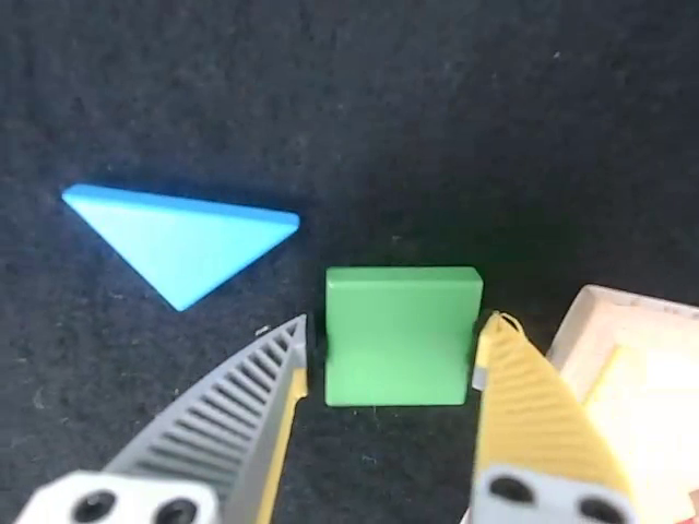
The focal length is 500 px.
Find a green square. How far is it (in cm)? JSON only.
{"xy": [401, 336], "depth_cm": 11.2}
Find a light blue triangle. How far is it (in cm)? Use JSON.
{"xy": [180, 235], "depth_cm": 10.0}
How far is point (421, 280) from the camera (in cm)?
10.7
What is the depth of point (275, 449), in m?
0.097
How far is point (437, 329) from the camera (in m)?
0.111
